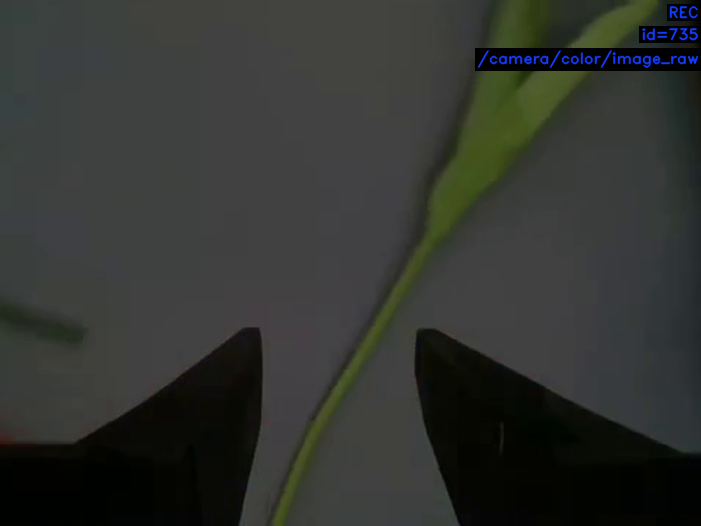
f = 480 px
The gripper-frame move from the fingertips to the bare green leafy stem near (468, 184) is 5 centimetres right, 2 centimetres up and 7 centimetres forward.
